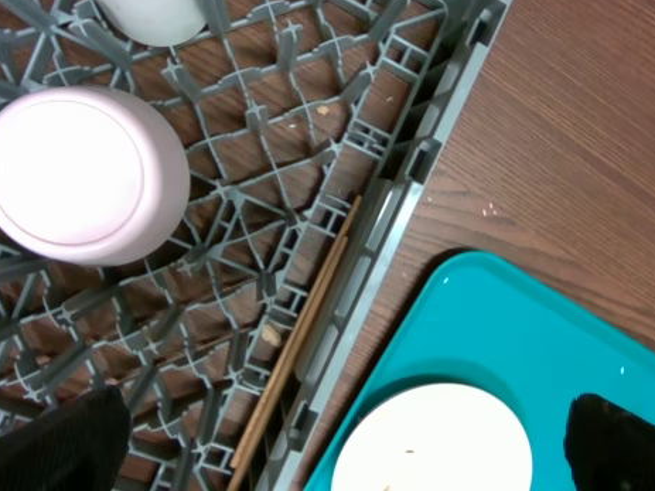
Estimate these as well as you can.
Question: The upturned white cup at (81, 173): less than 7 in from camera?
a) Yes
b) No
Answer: b)

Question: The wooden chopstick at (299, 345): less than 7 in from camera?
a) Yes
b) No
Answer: b)

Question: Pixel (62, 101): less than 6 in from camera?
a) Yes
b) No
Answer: b)

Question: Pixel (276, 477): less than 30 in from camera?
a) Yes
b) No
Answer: a)

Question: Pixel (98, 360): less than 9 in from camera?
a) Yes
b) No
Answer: b)

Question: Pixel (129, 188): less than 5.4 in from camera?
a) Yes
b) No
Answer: b)

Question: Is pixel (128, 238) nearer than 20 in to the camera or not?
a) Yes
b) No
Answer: a)

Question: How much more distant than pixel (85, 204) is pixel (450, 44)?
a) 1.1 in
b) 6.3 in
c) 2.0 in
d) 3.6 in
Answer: d)

